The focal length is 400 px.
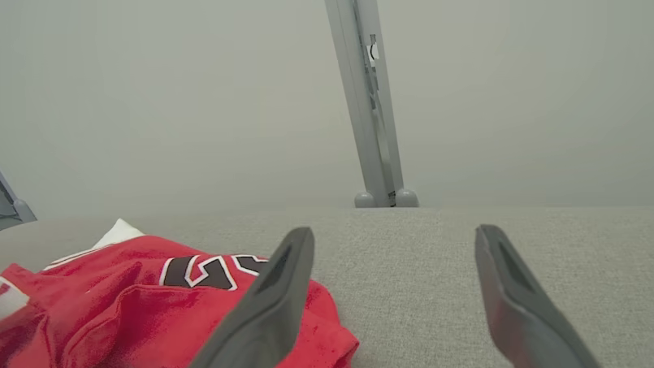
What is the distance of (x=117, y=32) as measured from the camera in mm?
741

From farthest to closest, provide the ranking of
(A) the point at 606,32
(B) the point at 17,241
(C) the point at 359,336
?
(B) the point at 17,241, (A) the point at 606,32, (C) the point at 359,336

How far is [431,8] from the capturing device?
53.4 centimetres

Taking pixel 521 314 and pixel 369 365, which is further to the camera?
pixel 369 365

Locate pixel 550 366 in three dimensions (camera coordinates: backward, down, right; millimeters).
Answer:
(-61, 31, 37)

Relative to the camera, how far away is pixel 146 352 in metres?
0.236

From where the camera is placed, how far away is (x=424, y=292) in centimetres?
26.0

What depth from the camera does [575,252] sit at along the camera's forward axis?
0.265 m

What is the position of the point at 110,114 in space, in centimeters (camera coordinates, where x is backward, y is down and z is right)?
(-83.9, -13.3, -41.1)

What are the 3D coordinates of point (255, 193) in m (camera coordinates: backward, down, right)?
(-0.795, 0.019, -0.134)

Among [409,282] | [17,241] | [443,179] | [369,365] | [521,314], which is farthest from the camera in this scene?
[443,179]

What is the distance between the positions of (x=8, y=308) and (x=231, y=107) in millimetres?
549

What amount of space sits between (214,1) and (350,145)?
0.297m

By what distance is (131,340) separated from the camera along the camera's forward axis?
24.4 cm

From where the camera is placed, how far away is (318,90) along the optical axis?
64.6 centimetres

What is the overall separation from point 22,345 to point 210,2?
1.831 ft

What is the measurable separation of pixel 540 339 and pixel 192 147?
79.5 cm

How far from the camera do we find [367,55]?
0.601 meters

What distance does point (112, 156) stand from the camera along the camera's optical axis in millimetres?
894

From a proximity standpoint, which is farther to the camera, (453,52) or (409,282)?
(453,52)

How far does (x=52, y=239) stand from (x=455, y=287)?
1.563 feet

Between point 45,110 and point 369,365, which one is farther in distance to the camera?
point 45,110

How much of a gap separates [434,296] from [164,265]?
17.3cm
